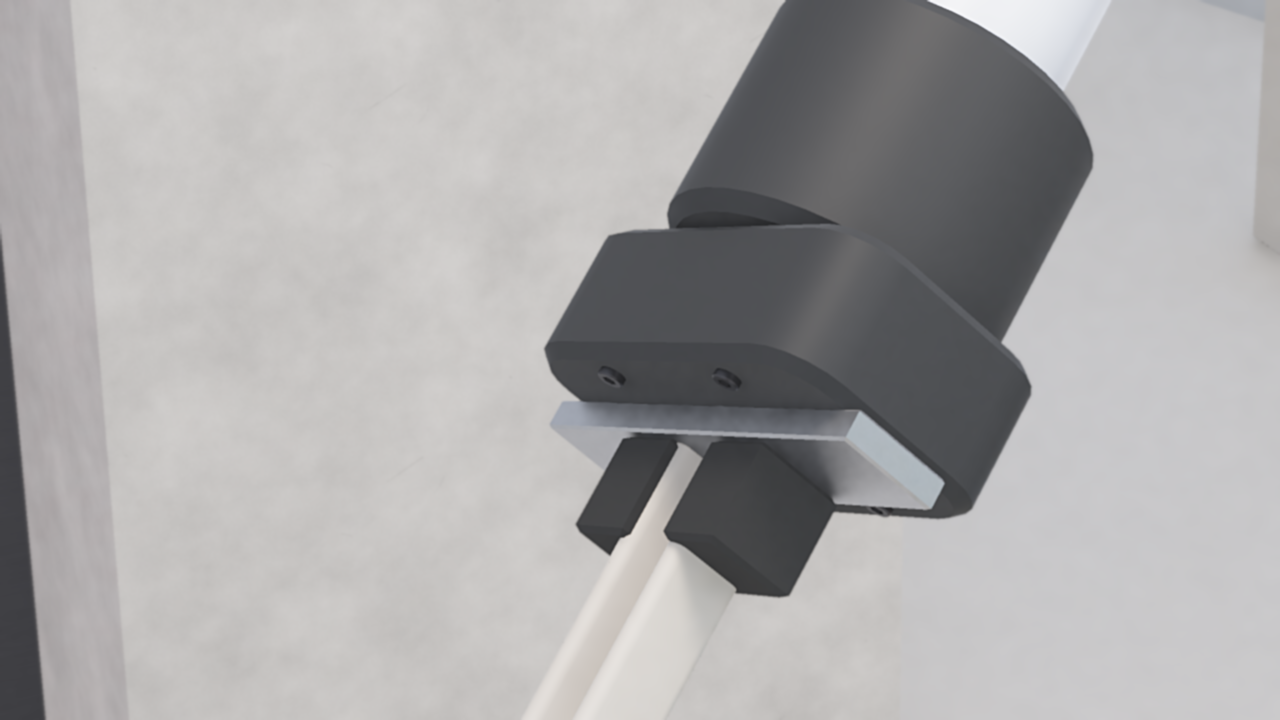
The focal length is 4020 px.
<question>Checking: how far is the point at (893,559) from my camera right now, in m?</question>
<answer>2.29</answer>
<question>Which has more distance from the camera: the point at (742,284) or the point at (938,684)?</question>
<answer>point at (938,684)</answer>
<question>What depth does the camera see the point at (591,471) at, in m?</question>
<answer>2.18</answer>
